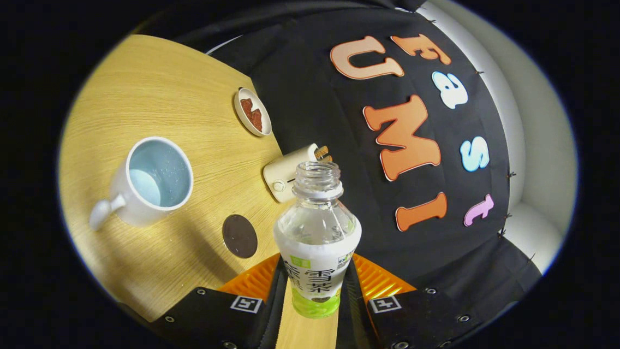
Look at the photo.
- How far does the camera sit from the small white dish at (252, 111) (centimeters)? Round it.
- ~63 cm
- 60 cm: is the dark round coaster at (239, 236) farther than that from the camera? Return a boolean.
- False
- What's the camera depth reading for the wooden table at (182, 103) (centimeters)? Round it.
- ~31 cm
